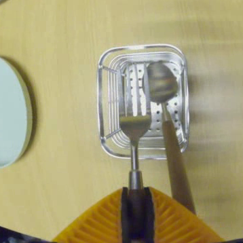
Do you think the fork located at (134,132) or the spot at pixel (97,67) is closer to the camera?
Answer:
the fork located at (134,132)
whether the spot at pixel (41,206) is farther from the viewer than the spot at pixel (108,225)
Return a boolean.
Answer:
true
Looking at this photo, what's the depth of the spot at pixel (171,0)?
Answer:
247 mm
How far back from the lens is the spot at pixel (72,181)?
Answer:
316 mm
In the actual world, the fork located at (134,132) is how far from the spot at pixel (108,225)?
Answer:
83 mm
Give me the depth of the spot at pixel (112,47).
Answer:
275 mm
